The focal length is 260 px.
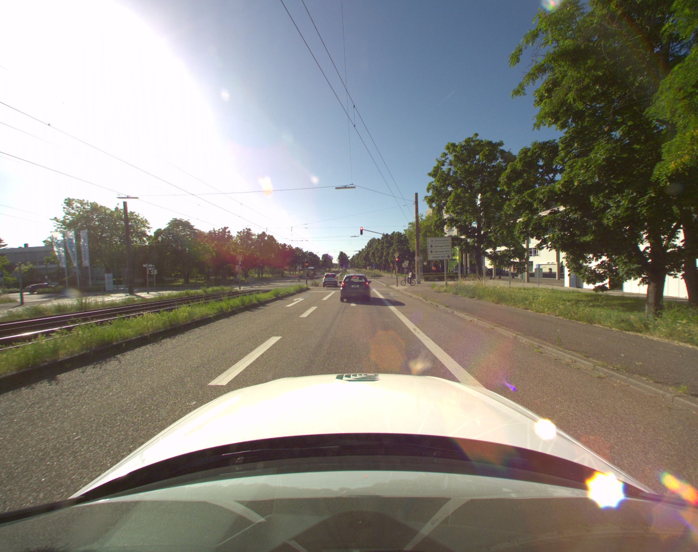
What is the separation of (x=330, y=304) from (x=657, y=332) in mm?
10818

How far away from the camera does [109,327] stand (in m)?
5.62

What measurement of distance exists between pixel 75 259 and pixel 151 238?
51.3 ft

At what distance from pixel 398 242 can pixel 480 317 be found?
2250 inches

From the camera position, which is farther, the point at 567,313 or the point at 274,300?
the point at 274,300

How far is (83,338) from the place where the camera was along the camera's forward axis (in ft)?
17.3

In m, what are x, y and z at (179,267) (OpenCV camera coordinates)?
(-31.00, -1.19, 46.34)

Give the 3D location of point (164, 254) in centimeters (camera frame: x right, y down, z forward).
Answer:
(-3368, -352, 4650)

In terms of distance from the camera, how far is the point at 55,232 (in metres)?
43.4

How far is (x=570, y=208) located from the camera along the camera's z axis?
7.97 metres

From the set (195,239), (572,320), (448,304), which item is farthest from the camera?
(195,239)

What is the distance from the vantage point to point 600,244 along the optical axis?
892cm

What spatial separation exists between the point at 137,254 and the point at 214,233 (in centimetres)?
1531

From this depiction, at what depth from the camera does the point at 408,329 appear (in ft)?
23.1

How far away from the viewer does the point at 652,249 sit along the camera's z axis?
29.4 ft

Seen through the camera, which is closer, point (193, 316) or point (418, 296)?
point (193, 316)

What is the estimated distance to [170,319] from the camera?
7299 mm

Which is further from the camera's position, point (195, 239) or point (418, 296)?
point (195, 239)

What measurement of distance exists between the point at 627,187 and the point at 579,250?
335 cm

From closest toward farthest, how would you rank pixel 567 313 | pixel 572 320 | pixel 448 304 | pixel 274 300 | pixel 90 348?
pixel 90 348 → pixel 572 320 → pixel 567 313 → pixel 448 304 → pixel 274 300

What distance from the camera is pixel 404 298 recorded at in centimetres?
1570

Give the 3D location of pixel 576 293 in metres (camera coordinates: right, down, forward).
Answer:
(17.90, 1.54, 20.95)

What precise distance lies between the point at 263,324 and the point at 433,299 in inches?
344
